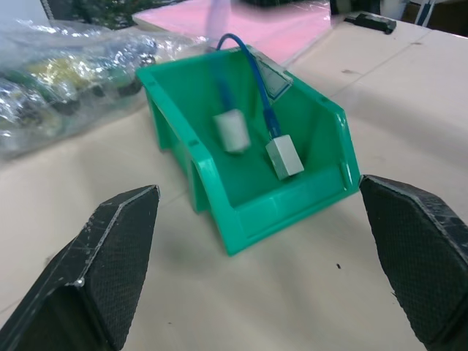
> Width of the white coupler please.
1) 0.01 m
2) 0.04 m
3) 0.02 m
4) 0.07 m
3
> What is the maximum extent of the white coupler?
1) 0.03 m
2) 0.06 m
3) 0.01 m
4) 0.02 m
1
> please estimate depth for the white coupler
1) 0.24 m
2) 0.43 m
1
